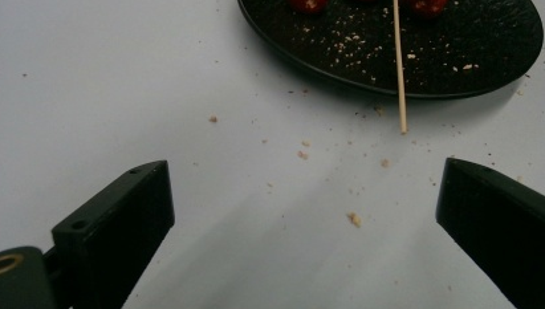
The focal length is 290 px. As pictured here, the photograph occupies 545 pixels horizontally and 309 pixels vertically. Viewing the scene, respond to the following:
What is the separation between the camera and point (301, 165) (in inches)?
5.94

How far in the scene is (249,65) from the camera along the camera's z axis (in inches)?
7.39

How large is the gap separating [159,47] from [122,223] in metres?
0.159

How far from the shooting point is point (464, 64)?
176mm

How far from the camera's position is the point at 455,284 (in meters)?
0.123

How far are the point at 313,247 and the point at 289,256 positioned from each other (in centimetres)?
1.2

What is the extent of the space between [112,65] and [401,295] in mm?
205

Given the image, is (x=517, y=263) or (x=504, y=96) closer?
(x=517, y=263)

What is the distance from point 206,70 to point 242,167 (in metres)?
0.075

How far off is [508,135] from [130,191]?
0.199 meters

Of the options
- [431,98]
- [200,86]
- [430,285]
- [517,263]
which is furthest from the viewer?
[200,86]

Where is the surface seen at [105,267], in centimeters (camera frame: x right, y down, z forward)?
(-3.6, 2.4, 6.2)

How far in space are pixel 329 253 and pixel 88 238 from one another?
9.8 cm

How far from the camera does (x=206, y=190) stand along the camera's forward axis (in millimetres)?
141

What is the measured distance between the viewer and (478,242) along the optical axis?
0.256 ft

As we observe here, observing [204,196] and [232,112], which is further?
[232,112]

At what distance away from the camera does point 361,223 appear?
136 millimetres

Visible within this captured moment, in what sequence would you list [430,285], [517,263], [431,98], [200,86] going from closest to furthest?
[517,263] < [430,285] < [431,98] < [200,86]

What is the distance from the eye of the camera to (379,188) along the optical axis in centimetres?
14.6

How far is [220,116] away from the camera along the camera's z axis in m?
0.165

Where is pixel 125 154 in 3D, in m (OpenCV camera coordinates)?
(-0.077, 0.000, 0.150)

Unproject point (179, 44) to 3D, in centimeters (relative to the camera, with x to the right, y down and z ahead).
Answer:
(-6.3, -7.5, 19.6)

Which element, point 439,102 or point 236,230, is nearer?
point 236,230
